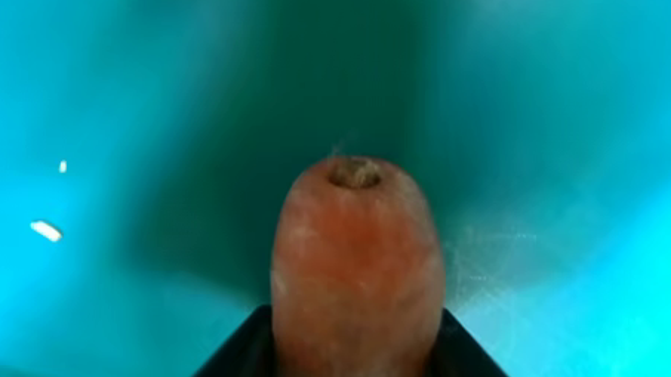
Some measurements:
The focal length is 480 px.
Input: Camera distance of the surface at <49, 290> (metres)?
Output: 0.106
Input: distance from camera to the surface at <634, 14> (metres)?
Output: 0.076
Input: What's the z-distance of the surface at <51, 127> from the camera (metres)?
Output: 0.091
